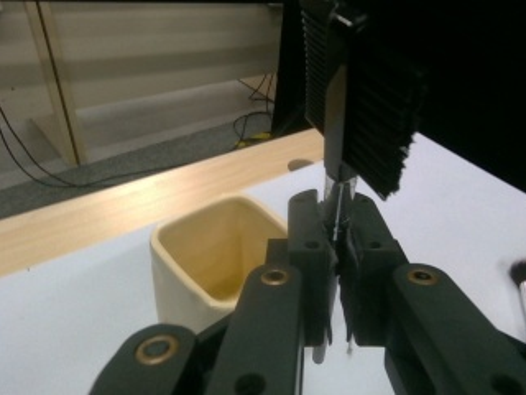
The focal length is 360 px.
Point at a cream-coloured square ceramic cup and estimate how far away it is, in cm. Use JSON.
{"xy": [211, 242], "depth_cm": 27.0}
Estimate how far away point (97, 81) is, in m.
1.285
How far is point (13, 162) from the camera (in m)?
1.266
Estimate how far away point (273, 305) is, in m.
0.063
